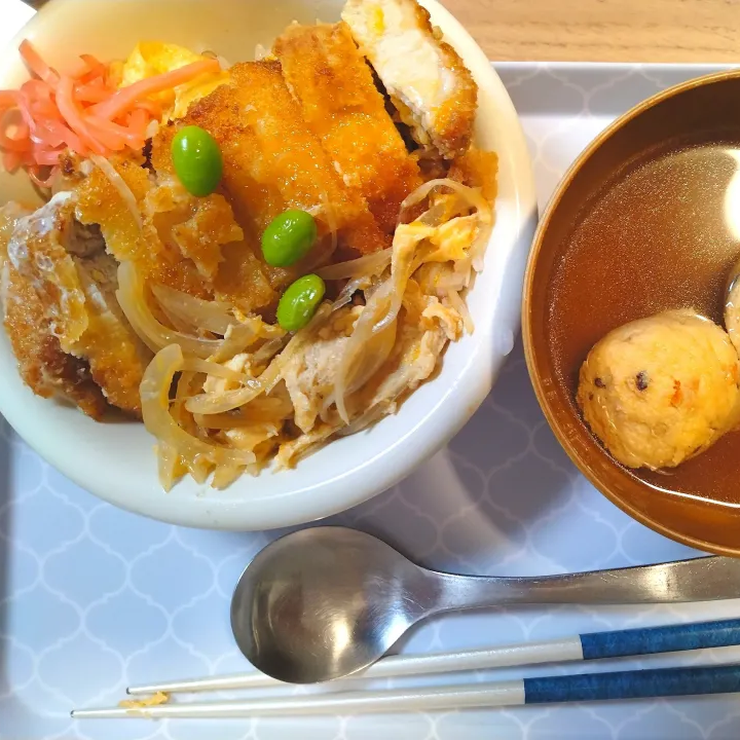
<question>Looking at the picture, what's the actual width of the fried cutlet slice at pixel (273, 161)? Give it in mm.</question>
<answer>around 26 mm</answer>
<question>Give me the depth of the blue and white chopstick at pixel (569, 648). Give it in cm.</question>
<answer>around 25.6 cm</answer>
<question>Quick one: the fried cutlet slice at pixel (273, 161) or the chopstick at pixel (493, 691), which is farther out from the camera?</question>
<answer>the chopstick</answer>
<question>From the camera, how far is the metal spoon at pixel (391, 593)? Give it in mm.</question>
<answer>around 256 mm</answer>
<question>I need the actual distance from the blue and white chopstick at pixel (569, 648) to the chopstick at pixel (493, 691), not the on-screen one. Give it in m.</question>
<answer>around 0.027 m</answer>
